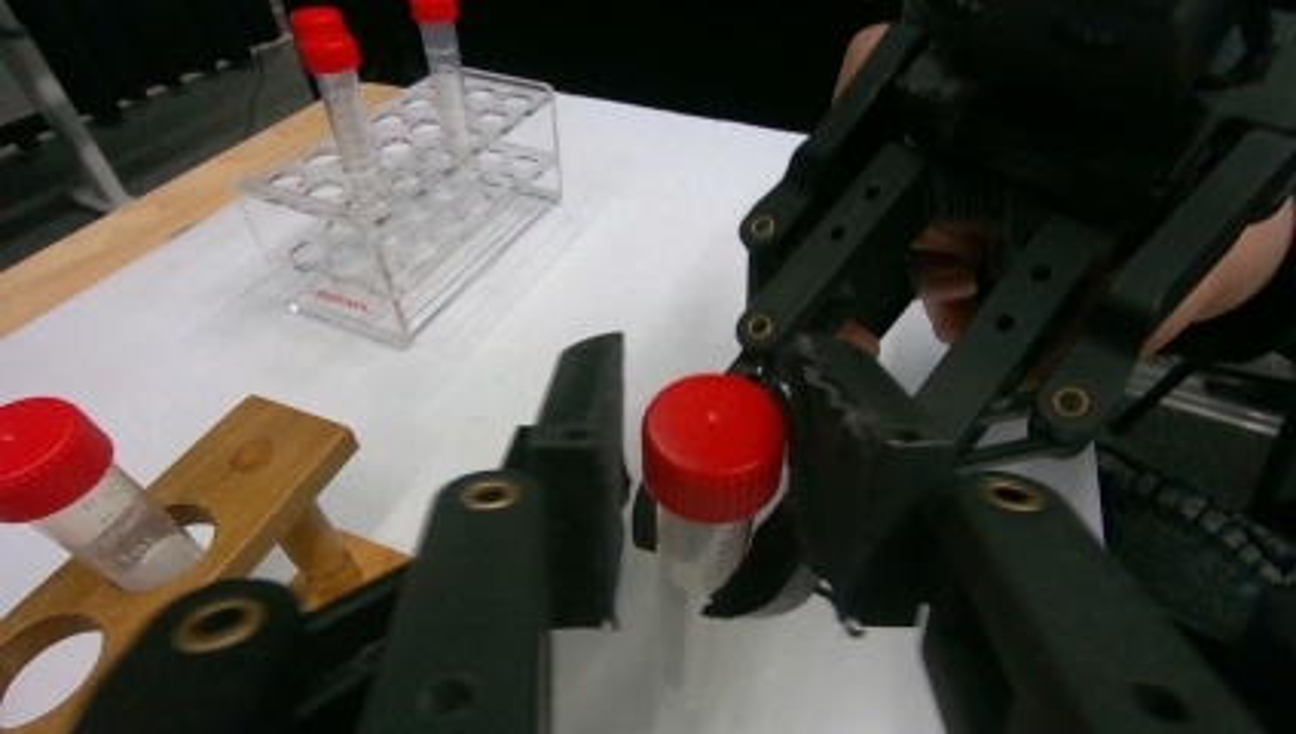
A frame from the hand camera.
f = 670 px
- How wide does the red cap @ (710, 448) measure? Say it as you would aloud.
- two centimetres
- How much distance separates the camera from the red cap @ (710, 448)? Say it as you would aloud.
- ten centimetres
